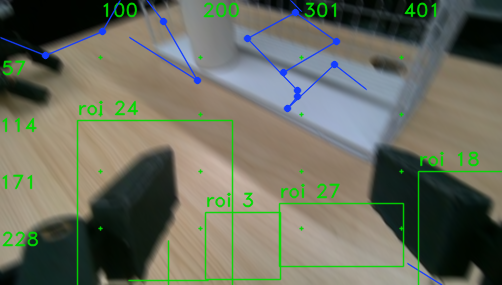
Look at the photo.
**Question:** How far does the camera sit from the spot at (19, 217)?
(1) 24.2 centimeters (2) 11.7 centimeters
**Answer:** 1

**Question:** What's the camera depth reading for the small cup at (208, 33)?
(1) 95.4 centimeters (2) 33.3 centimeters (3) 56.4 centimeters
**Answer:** 2

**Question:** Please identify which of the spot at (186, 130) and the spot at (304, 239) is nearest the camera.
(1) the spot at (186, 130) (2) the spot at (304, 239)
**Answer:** 2

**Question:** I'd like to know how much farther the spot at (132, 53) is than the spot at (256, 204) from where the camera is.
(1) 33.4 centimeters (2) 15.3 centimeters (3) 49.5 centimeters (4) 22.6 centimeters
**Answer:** 4

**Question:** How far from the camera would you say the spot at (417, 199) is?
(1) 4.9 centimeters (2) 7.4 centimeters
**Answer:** 2

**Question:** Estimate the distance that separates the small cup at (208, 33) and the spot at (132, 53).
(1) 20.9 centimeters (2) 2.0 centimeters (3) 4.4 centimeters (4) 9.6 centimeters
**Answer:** 1

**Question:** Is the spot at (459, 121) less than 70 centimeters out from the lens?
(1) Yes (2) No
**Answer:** 1

